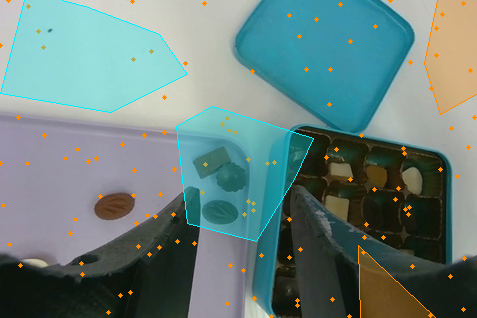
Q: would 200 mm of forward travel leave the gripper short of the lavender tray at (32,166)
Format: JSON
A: {"estimate": false}
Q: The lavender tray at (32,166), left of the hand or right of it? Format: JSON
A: {"estimate": "left"}
